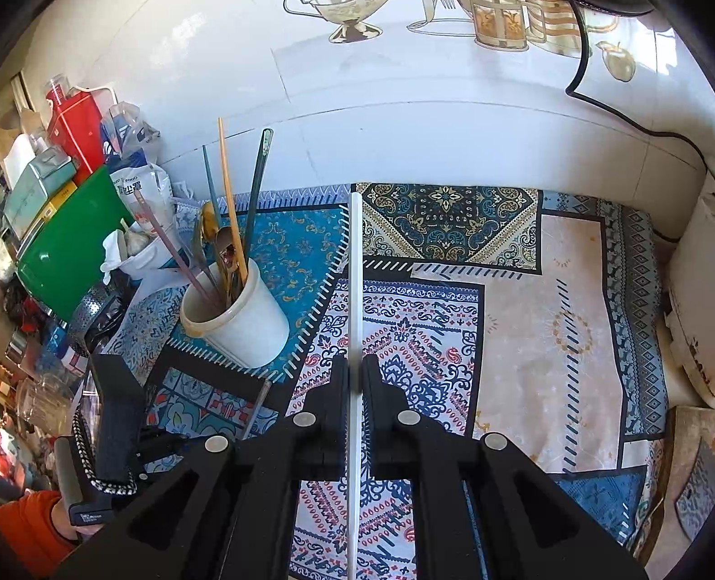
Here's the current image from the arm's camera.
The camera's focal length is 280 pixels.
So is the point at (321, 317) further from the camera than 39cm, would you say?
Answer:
No
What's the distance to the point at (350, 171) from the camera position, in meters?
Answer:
0.340m
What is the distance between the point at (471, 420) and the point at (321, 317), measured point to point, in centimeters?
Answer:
18.9cm
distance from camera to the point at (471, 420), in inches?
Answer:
8.1in
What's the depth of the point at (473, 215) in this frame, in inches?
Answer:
12.2in
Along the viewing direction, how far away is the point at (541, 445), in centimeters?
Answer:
17.3cm
